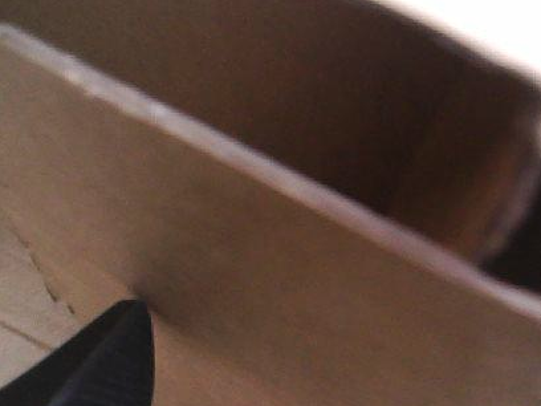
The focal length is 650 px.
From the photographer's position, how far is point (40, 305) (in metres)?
0.243

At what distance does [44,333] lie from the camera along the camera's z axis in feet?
0.778

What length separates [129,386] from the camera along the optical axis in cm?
11.0

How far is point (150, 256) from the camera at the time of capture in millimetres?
101

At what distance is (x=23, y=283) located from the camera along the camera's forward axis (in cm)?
24.8

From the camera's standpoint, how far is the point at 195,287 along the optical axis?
0.323 ft

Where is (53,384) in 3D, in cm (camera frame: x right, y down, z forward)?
(-2.9, 2.4, 9.1)

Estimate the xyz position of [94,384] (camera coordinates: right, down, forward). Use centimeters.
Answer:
(-2.5, 2.5, 9.6)

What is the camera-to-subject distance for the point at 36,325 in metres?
0.239

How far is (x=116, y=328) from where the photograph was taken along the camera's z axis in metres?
0.107

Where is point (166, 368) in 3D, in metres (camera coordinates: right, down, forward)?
(-0.023, 0.036, 0.148)

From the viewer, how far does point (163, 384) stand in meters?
0.162
